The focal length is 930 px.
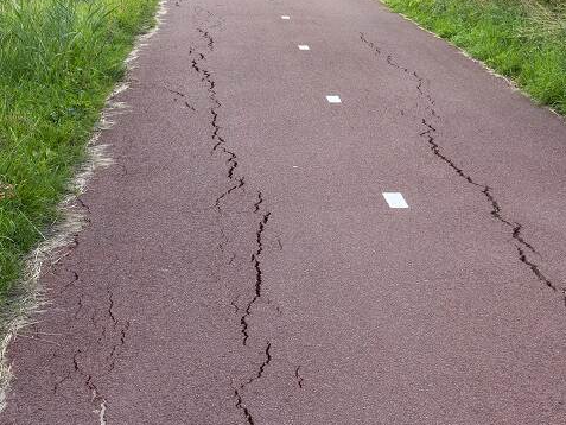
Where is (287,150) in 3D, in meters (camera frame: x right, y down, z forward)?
(0.04, -0.49, 7.27)

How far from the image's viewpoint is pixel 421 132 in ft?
25.9

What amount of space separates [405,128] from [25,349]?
15.1 ft

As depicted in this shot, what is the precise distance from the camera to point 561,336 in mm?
4349

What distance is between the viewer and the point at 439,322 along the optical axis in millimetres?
4463

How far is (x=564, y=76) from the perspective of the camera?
8985mm

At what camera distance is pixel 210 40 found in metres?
12.1

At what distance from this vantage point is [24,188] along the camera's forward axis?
581 centimetres

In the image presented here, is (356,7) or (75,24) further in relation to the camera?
(356,7)

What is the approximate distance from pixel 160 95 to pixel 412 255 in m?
4.41

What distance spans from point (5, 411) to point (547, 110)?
646 cm

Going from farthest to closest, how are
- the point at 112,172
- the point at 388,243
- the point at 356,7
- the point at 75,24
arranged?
the point at 356,7
the point at 75,24
the point at 112,172
the point at 388,243

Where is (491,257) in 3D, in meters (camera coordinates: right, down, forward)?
(1.19, 0.25, 5.28)

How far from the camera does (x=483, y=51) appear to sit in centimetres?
1129

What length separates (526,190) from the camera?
6456mm

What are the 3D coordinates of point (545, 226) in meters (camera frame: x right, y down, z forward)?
(1.64, 0.09, 5.77)

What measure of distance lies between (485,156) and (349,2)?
389 inches

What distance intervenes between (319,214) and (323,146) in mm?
1587

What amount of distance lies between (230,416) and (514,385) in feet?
3.93

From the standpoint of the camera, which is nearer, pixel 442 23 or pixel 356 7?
pixel 442 23

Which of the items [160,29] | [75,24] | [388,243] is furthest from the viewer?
[160,29]

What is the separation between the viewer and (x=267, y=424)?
362 cm

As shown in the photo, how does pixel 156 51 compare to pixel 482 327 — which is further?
pixel 156 51
